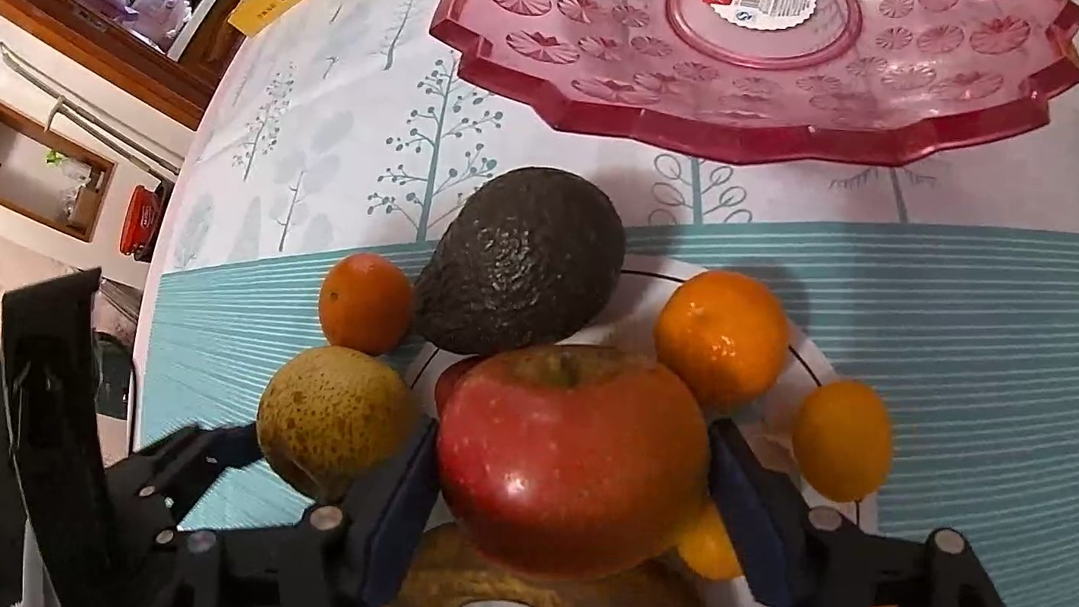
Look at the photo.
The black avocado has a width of 5.5 centimeters.
